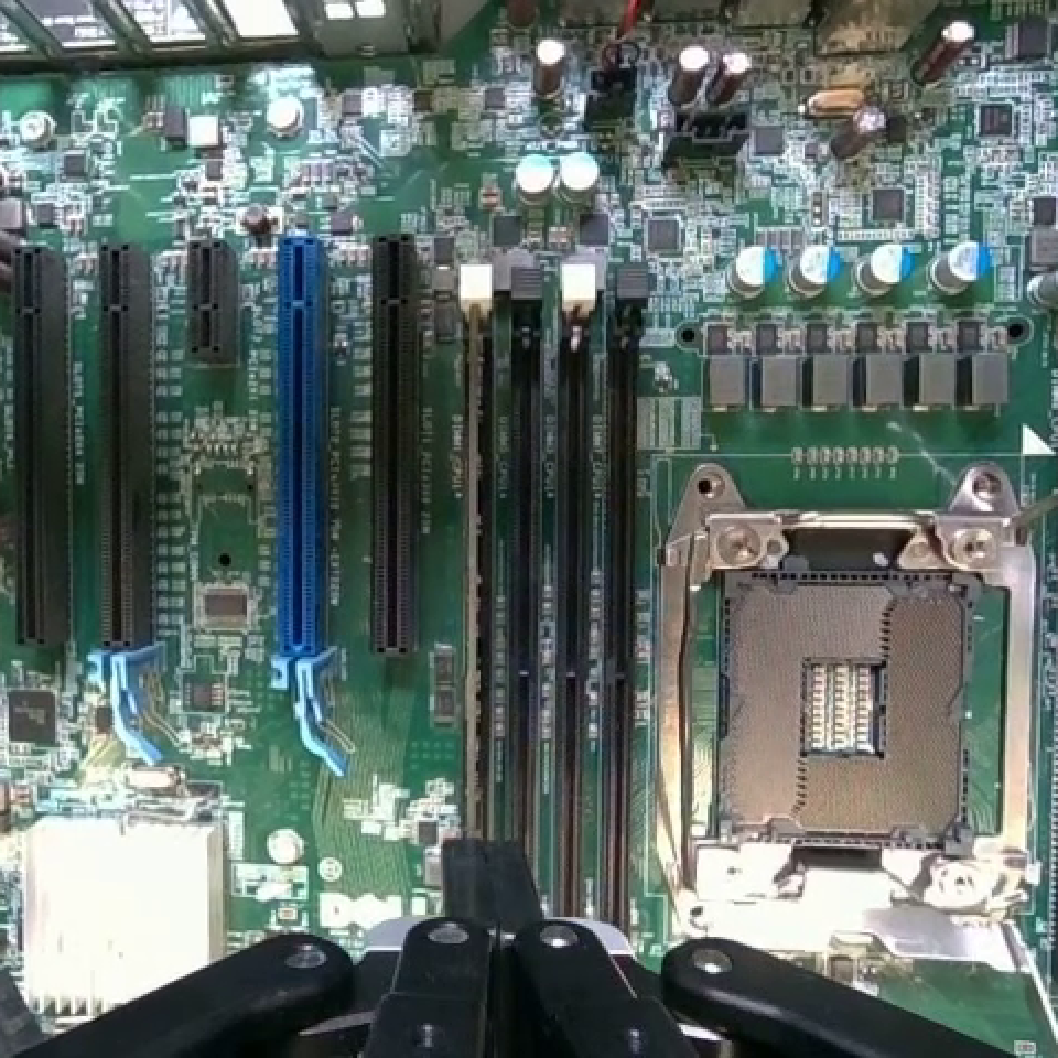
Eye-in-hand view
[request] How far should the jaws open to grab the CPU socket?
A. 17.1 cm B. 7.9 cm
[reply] B
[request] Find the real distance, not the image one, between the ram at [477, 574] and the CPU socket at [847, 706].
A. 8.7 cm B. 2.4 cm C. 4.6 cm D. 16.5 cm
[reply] A
